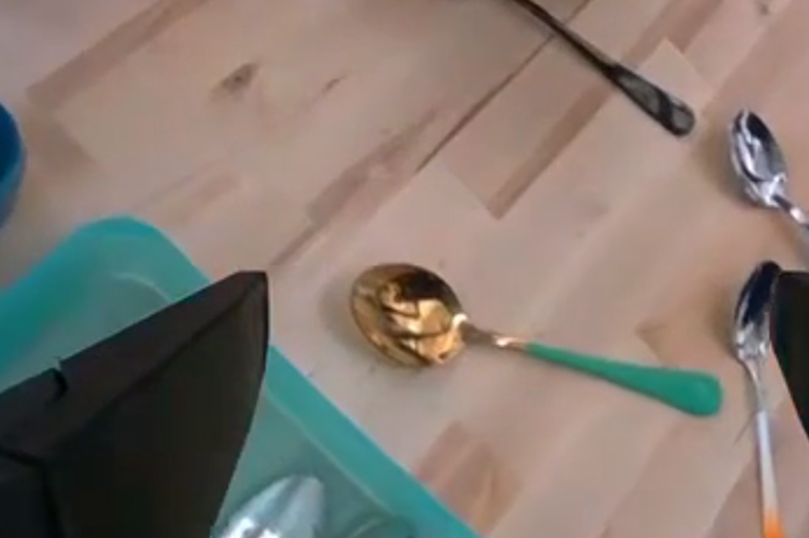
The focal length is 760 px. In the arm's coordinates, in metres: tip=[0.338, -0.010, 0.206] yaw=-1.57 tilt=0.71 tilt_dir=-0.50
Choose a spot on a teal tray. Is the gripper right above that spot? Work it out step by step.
Teal tray: at (57, 324)
Going straight down, the gripper lands at: (280, 347)
Gap right in the image ≈ -0.083 m
Gap up in the image ≈ 0.007 m
Image right, in the arm's axes = (cos(yaw), sin(yaw)) = (cos(-1.57), sin(-1.57)) = (0.001, -1.000)
Image up, in the arm's axes = (-sin(yaw), cos(yaw)) = (1.000, 0.001)
Move = gap right * image right + gap up * image up = -0.083 * (0.001, -1.000) + 0.007 * (1.000, 0.001) = (0.007, 0.083) m
New position = tip + move = (0.338, -0.010) + (0.007, 0.083) = (0.345, 0.073) m
Distance to move = sqrt(0.007^2 + 0.083^2) = 0.083 m
Lined up (within 0.02 m)? 0.083 >= 0.02, so no
